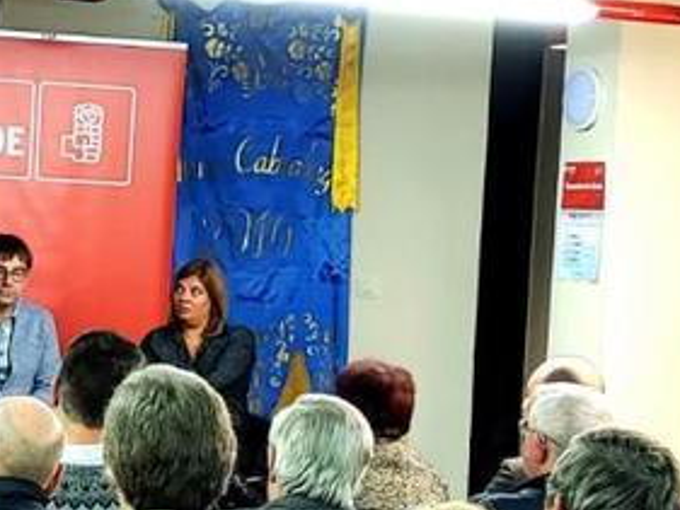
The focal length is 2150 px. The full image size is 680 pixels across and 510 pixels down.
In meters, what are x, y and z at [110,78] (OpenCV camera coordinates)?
(-0.95, -0.73, 8.93)

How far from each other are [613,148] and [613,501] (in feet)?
19.1

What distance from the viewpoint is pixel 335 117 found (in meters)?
9.87

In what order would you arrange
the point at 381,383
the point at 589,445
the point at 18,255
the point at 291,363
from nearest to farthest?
the point at 589,445 < the point at 381,383 < the point at 18,255 < the point at 291,363

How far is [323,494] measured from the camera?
4143 mm

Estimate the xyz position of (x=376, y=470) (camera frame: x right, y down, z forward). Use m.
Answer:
(0.09, 0.54, 5.40)

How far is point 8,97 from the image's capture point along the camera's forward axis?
8.75m

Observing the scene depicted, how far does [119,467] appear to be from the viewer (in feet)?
12.3

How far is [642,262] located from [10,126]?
8.82 ft

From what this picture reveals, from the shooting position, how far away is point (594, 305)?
916 centimetres

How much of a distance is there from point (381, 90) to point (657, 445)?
6.67m

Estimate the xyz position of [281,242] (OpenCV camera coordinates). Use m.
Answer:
(-0.26, -0.05, 9.74)

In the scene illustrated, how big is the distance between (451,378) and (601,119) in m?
1.69

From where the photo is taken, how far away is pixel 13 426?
164 inches

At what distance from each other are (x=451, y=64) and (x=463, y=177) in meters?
0.53

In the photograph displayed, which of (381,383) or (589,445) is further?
(381,383)

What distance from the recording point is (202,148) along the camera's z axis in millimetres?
9622

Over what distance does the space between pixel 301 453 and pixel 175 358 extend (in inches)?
153

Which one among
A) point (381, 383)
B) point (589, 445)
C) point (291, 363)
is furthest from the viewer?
point (291, 363)

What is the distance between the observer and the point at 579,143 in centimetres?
923

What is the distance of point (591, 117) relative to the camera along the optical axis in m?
9.12
